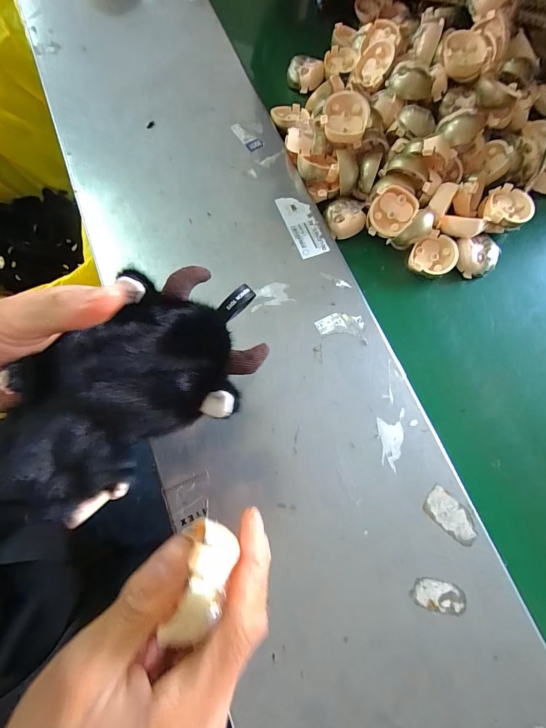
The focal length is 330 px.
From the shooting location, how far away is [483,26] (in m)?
0.382

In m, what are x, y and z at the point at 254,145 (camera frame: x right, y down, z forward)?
(-0.022, -0.253, 0.385)

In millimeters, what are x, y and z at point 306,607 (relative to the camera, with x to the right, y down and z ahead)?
(26, 190, 260)

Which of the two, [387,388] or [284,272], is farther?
[284,272]

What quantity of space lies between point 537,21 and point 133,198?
52.5 centimetres

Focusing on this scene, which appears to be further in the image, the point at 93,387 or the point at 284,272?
the point at 284,272

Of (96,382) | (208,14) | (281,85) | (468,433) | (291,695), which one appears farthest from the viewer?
(281,85)

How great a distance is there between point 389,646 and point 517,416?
24.1cm

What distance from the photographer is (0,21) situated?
60.4 centimetres

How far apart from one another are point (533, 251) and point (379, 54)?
0.980 feet

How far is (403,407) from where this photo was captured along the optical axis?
1.003ft

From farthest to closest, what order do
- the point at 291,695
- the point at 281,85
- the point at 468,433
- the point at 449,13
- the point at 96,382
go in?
1. the point at 281,85
2. the point at 449,13
3. the point at 468,433
4. the point at 291,695
5. the point at 96,382

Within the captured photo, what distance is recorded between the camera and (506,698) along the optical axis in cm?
24.8

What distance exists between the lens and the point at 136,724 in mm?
124

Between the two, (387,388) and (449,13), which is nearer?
(387,388)

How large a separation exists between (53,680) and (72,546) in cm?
20.4

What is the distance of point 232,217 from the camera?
355 mm

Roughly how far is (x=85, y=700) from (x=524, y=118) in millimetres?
637

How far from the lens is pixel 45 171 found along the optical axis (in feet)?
2.485

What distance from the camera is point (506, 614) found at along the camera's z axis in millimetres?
260

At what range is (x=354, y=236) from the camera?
384 mm

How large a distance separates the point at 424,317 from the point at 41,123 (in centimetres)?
85.0

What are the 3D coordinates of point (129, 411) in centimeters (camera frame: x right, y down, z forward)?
(-7.4, 2.5, 17.2)
